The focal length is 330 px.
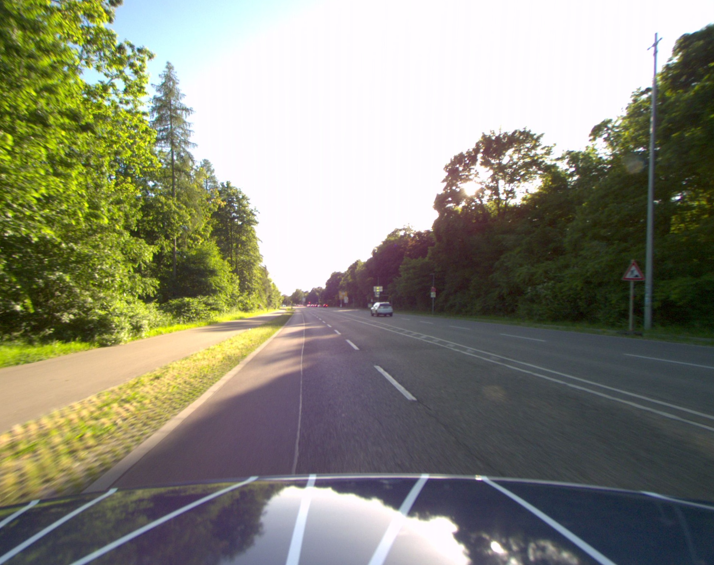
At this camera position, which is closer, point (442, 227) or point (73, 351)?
point (73, 351)

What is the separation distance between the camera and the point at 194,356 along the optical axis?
398 inches

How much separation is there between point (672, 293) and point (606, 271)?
3385 mm

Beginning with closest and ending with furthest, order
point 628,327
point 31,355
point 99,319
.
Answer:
point 31,355 < point 99,319 < point 628,327

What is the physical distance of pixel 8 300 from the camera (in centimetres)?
937

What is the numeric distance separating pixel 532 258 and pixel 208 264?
27785 millimetres

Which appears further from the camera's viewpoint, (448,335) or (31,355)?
(448,335)

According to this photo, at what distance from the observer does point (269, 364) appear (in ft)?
30.0

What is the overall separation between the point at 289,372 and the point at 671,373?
27.7 feet

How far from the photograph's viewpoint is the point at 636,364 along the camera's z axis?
9042 millimetres

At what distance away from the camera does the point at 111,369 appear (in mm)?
7952

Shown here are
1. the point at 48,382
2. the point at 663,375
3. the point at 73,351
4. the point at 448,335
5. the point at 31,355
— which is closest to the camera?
the point at 48,382

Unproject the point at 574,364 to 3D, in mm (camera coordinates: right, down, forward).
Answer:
(5420, 2120, 9153)

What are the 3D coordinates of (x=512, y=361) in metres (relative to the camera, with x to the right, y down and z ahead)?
(4.12, 2.19, 9.56)

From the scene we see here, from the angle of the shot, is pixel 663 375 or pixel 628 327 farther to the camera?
pixel 628 327

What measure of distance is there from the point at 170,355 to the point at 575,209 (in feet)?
110

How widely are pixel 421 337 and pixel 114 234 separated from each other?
538 inches

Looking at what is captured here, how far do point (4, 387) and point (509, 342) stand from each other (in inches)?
604

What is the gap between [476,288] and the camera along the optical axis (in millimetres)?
34991

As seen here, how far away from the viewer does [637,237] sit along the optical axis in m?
21.9

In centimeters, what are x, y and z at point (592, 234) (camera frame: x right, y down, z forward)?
(1471, -294, 2378)

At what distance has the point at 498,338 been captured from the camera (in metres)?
15.2

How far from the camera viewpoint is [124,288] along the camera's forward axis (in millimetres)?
14090
